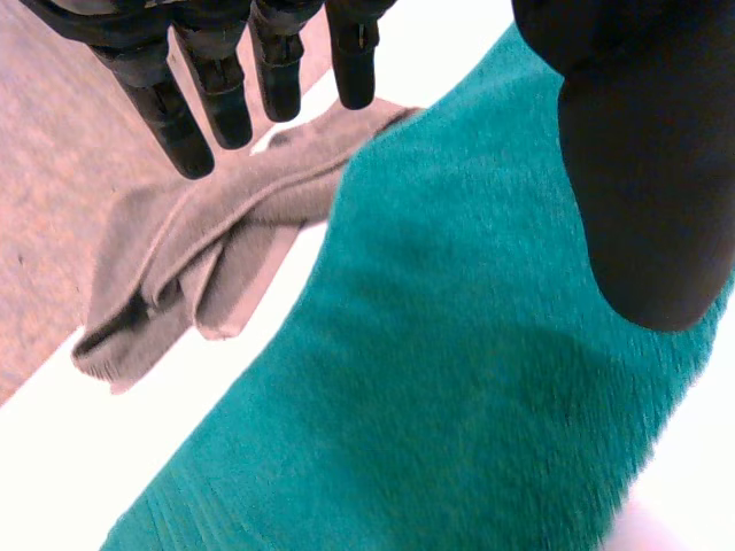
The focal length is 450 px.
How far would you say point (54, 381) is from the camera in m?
0.45

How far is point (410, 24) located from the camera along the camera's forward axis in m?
0.60

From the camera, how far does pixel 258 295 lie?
1.049ft

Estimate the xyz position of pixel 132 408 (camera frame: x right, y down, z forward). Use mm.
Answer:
(-168, 92, 319)

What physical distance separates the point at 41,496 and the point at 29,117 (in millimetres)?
399

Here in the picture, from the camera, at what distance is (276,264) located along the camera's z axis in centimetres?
33.7

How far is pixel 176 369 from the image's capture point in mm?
316

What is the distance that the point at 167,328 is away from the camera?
347 millimetres

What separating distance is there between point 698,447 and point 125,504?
283 mm

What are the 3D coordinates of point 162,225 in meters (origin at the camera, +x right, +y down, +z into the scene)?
(-0.173, -0.045, 0.377)

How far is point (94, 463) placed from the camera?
11.83 inches

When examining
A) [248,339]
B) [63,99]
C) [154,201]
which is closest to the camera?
[248,339]

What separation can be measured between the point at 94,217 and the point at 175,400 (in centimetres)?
36.0

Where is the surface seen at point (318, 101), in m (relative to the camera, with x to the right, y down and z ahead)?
(-0.067, -0.240, 0.607)

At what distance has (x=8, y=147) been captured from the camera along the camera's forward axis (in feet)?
1.58

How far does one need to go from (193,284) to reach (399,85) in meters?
0.29

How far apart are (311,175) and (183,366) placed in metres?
0.17

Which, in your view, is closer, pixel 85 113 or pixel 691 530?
pixel 691 530

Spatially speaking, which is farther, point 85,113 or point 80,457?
point 85,113

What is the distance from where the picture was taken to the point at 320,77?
695 millimetres

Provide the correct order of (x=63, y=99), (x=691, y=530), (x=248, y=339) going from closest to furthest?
(x=691, y=530) → (x=248, y=339) → (x=63, y=99)

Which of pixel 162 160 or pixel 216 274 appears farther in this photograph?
pixel 162 160

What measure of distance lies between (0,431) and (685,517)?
0.57 meters
